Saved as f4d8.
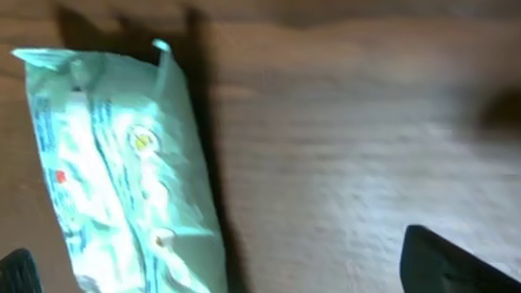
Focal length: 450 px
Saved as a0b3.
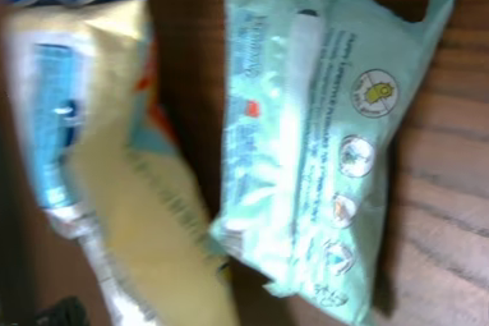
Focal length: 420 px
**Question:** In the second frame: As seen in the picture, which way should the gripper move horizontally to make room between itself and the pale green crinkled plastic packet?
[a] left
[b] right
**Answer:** [a] left

